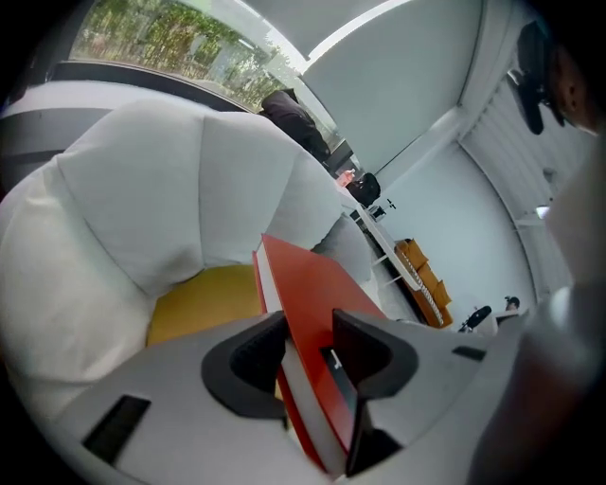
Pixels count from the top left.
Prompt: What's the range from the camera to the spot at column 378, row 269?
A. 3.90 m B. 1.99 m C. 1.01 m D. 0.52 m
Response: B.

Prompt: Can you tell how far the spot at column 334, row 151 is from the camera?
A. 1.11 m B. 0.53 m
Response: A.

Prompt: Which is nearer in depth, the spot at column 247, row 123 or the spot at column 352, row 201?
A. the spot at column 247, row 123 B. the spot at column 352, row 201
Response: A.

Prompt: please estimate depth for the spot at column 272, row 112
A. 0.42 m B. 0.28 m
Response: A.

